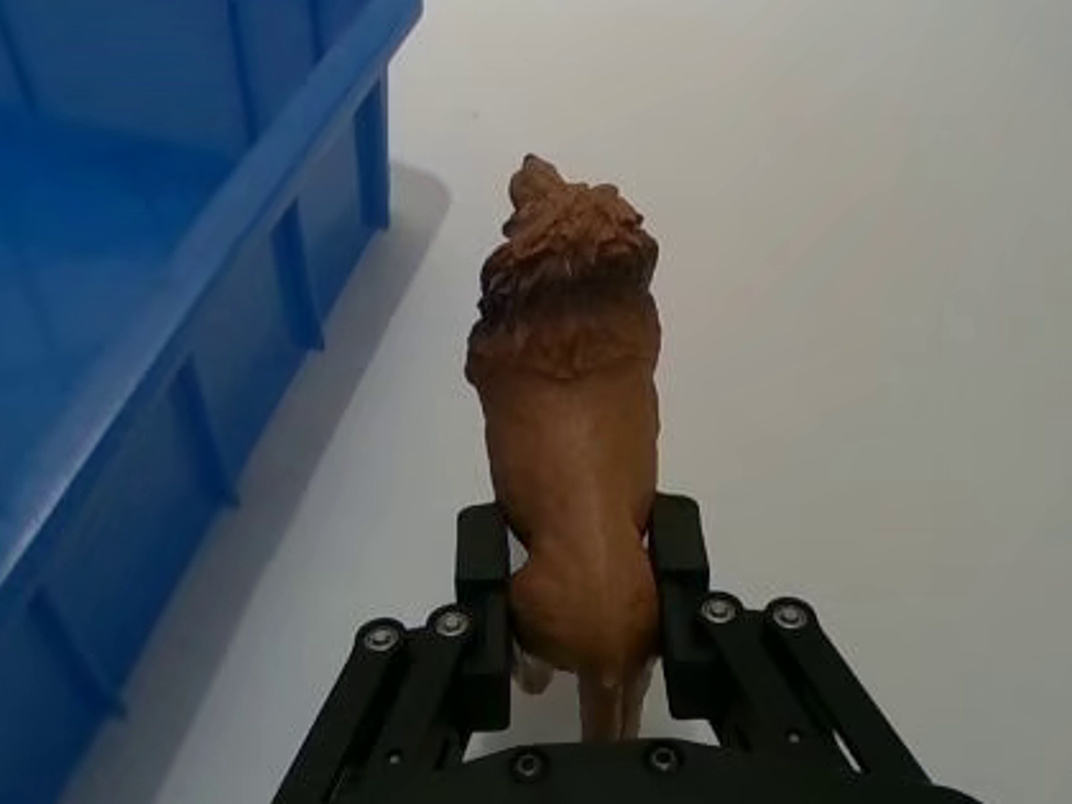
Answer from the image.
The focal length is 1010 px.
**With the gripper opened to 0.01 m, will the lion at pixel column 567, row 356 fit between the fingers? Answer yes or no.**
no

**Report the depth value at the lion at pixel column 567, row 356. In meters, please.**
approximately 0.167 m

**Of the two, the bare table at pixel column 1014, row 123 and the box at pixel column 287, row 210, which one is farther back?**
the bare table

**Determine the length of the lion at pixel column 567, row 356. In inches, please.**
approximately 3.1 in

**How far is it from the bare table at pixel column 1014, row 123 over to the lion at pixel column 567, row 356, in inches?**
approximately 9.7 in

